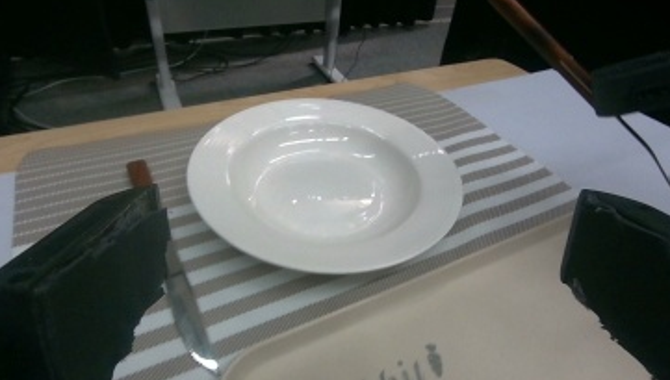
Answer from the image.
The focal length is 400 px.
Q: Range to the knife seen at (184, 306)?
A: approximately 0.251 metres
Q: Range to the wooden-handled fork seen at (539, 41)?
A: approximately 0.243 metres
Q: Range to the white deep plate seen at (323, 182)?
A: approximately 0.349 metres
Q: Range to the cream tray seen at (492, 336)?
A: approximately 0.257 metres
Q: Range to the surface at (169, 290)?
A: approximately 0.258 metres
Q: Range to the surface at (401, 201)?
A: approximately 0.330 metres
